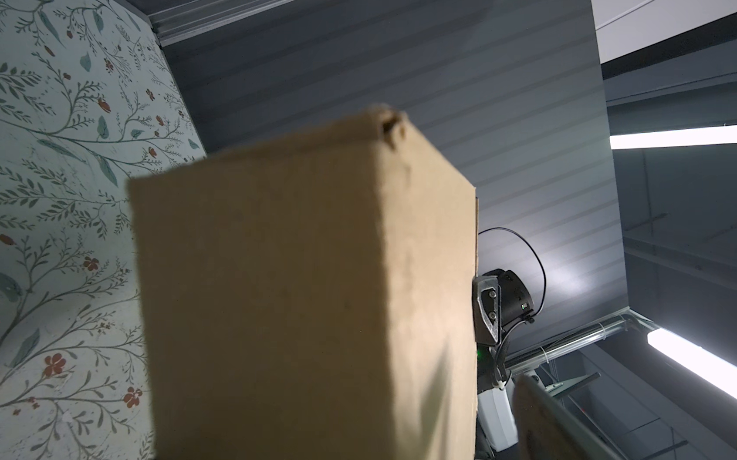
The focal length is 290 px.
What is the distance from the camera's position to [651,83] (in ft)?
6.578

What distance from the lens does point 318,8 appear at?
63.2 cm

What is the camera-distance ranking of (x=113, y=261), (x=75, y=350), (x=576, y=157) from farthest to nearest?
(x=576, y=157) > (x=113, y=261) > (x=75, y=350)

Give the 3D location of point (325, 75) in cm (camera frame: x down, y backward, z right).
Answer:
(-32.4, -65.8, -9.5)

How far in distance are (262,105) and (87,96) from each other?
33.9 cm

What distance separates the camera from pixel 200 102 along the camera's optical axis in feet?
2.152

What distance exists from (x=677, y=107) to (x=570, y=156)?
7.136ft

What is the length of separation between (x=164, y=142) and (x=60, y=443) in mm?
380

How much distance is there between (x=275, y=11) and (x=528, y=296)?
2.315ft

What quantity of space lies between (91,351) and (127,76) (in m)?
0.365

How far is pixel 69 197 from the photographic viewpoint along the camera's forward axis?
297mm

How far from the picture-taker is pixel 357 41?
0.649 metres

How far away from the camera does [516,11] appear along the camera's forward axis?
25.80 inches

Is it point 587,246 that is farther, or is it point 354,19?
point 587,246

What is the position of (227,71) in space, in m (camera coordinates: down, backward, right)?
(-0.322, -0.646, -0.304)

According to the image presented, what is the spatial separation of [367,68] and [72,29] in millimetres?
475

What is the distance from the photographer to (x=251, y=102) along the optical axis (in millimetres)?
661

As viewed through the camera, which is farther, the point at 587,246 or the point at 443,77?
the point at 587,246

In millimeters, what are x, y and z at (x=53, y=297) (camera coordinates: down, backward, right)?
(52, -256, -260)

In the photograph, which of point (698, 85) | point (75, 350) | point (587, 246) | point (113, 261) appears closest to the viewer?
point (75, 350)

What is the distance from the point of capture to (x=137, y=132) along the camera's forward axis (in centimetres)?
42.0

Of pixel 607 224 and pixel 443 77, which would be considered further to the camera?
pixel 607 224

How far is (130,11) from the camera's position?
0.514 m
